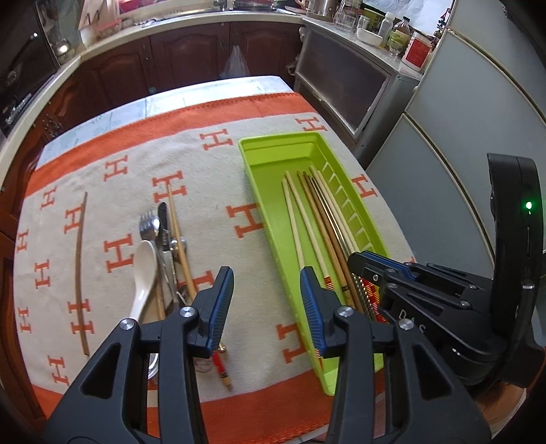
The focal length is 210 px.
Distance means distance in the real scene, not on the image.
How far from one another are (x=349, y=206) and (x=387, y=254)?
7.8 centimetres

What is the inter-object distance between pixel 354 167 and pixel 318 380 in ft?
1.007

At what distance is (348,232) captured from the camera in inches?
9.85

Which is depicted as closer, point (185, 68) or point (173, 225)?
point (173, 225)

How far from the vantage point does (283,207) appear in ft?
0.864

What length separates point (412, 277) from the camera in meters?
0.128

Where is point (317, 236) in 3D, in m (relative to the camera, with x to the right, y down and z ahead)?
(0.061, 0.026, 0.250)

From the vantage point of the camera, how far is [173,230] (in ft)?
0.764

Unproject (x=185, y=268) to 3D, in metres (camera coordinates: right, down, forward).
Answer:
(-0.086, 0.057, 0.203)

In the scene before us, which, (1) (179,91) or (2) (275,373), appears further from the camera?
(1) (179,91)

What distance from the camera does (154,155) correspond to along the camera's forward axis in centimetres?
28.7

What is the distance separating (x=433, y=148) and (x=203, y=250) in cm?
61.3

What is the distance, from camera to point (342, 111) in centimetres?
72.9

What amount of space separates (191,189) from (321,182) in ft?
0.579

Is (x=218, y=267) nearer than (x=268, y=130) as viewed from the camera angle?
Yes

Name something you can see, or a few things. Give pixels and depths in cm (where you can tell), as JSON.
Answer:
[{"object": "green tray", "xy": [259, 191]}, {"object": "spoon", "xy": [145, 277], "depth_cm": 19.2}]

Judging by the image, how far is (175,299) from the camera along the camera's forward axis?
0.189 meters

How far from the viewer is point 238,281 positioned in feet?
0.710
